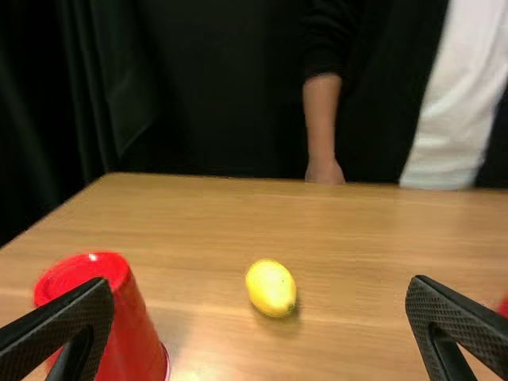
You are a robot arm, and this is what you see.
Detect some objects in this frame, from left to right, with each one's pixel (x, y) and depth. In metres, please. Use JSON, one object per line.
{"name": "black curtain", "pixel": [90, 89], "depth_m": 0.667}
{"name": "red plastic cup", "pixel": [134, 351], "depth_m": 0.228}
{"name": "yellow lemon", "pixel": [271, 286], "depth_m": 0.313}

